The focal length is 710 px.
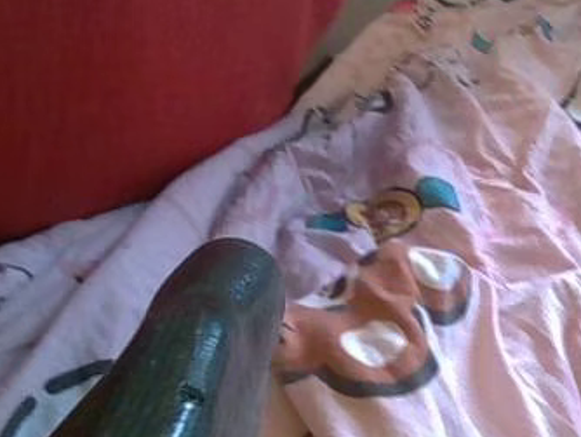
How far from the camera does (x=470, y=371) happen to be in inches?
17.77

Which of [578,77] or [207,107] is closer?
[207,107]

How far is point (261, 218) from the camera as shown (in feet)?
2.050

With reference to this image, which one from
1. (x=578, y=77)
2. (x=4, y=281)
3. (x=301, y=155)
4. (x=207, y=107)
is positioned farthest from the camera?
(x=578, y=77)

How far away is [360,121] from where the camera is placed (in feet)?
2.500

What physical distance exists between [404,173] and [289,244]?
0.466 ft

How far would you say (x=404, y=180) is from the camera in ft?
2.225

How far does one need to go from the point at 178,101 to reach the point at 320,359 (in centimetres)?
24.9

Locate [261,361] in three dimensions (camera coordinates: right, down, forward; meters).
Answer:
(-0.004, 0.019, 0.093)

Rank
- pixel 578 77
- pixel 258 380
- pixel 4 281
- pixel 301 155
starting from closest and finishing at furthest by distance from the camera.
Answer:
pixel 258 380
pixel 4 281
pixel 301 155
pixel 578 77

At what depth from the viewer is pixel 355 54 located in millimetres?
1017

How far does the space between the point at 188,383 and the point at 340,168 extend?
65.7cm

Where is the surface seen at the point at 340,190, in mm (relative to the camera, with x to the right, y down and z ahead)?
(49, -27, 695)

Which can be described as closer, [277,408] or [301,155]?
[277,408]

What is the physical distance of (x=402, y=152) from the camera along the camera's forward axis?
70.9cm

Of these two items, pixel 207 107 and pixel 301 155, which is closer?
pixel 207 107

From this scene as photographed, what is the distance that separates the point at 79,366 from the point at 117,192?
17.9 centimetres

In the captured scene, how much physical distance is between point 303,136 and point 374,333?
0.367 metres

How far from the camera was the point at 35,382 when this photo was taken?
43.4 cm

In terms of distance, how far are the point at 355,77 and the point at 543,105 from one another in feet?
0.859

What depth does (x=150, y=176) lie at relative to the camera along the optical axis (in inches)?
24.26

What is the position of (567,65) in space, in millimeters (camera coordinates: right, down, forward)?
(379, -211, 933)

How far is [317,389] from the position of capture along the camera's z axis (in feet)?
1.359
